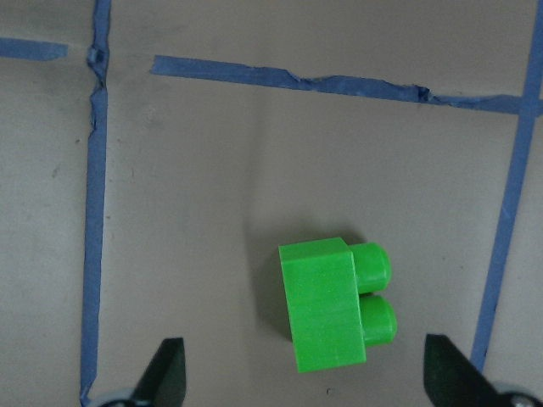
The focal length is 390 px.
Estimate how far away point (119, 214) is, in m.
0.226
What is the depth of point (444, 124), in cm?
22.2
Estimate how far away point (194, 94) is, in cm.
21.5
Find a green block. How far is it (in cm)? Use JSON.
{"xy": [327, 273], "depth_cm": 20.1}
